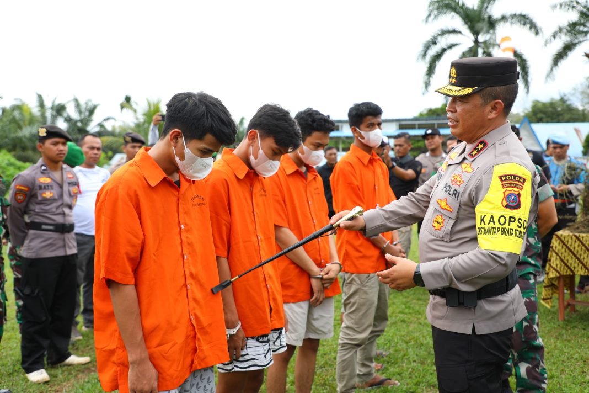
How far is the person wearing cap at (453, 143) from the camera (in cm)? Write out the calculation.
Endpoints: (446, 152), (459, 140)
Real size ≈ 29.4 cm
Size in pixels = √((459 - 446)² + (152 - 140)²) = 18 px
Focal length ≈ 470 px
Distance = focal length × real size / size in pixels = 470 × 29.4 / 18 = 767.7 cm
